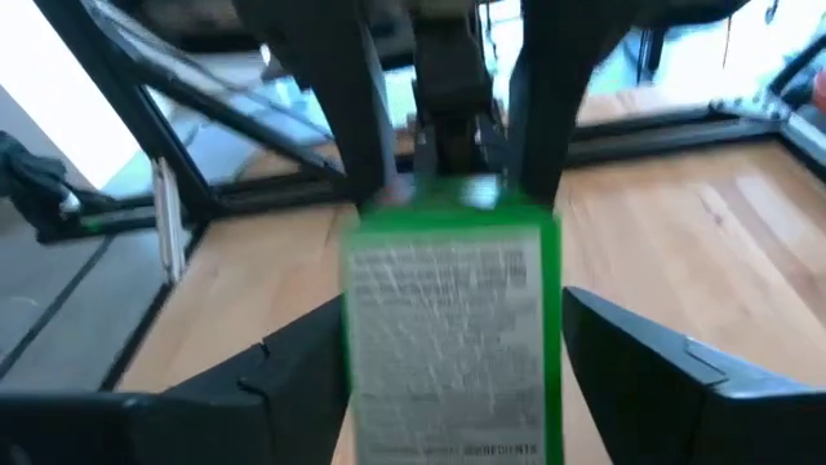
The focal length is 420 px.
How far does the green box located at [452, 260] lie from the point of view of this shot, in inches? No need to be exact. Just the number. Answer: 3
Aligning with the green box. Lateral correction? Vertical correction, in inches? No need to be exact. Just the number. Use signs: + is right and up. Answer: 0, 1
